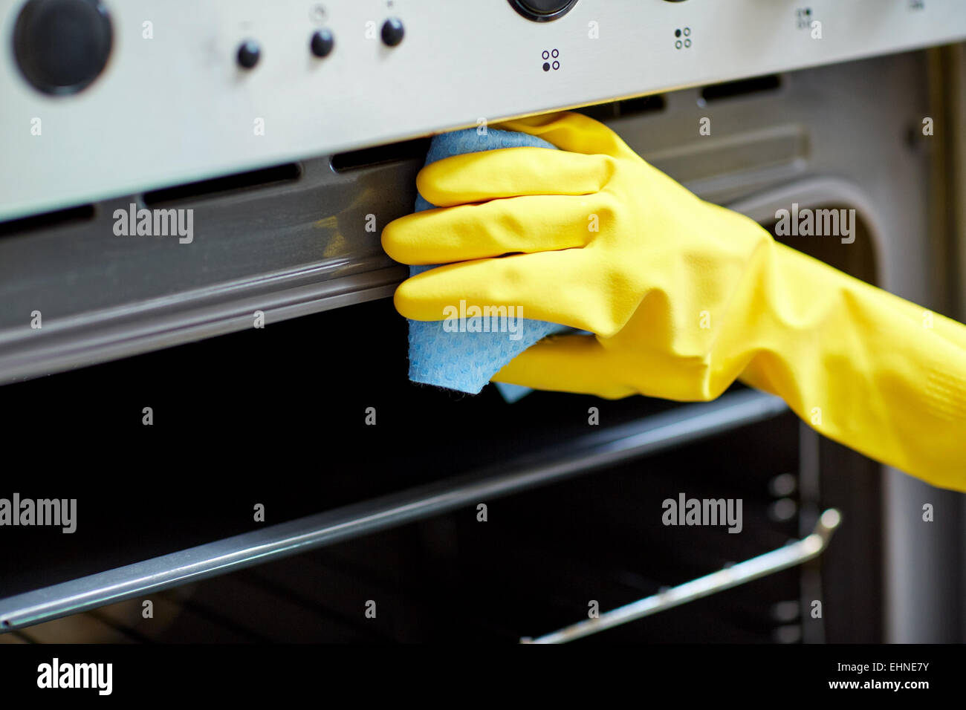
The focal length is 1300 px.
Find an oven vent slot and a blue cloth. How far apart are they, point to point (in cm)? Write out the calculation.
Oven vent slot: at (225, 186), depth: about 51.2 cm
Blue cloth: at (472, 347), depth: about 53.3 cm
Offset across the image: about 11.6 cm
Depth offset = 53.3 - 51.2 = 2.1 cm
Total distance = sqrt(offset across the image^2 + depth offset^2) = sqrt(11.6^2 + 2.1^2) = 11.8 cm
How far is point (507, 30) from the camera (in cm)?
50.3
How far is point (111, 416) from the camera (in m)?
0.611
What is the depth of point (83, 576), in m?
0.547
